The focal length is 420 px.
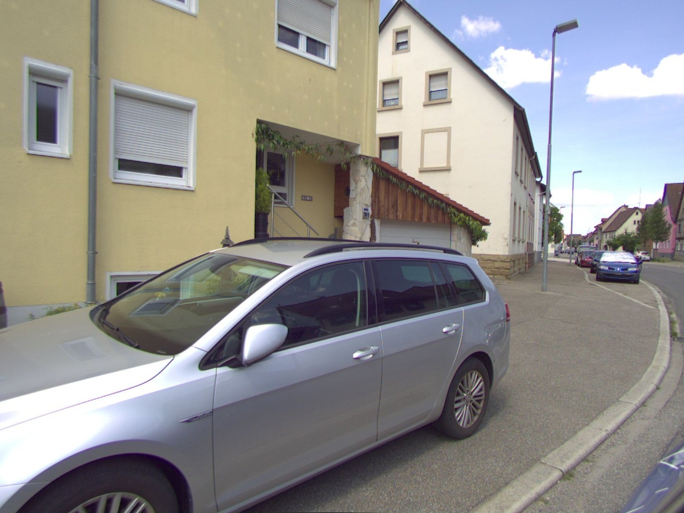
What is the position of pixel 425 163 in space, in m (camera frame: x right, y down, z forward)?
(3.78, -4.05, 19.32)

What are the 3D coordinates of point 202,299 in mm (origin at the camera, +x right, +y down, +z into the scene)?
(-1162, 341, 3497)

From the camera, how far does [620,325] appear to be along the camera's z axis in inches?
342

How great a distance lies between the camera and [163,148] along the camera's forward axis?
6.66 metres

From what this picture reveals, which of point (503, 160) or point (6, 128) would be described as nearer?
point (6, 128)

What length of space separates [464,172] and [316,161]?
10.3 m

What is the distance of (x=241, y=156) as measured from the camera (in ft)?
24.4

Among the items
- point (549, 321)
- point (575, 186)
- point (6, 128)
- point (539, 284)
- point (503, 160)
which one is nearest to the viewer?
point (6, 128)

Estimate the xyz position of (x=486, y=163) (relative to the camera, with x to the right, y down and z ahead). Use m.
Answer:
(6.12, -3.78, 18.13)

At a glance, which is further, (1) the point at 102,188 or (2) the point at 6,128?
(1) the point at 102,188

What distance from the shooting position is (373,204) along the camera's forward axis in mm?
10153

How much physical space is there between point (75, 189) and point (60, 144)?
620 mm

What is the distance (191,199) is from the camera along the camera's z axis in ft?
22.6

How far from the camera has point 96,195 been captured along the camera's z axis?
19.2 feet

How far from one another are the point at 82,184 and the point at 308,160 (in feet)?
17.4

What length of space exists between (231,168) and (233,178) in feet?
0.61

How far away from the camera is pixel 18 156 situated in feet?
17.5

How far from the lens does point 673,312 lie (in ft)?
36.8

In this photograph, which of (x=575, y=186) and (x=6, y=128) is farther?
(x=575, y=186)

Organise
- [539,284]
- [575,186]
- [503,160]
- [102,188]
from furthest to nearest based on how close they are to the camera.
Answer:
[575,186] → [503,160] → [539,284] → [102,188]

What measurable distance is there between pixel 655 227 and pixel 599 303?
215 feet

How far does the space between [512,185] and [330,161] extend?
10.3 metres

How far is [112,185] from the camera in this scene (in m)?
6.08
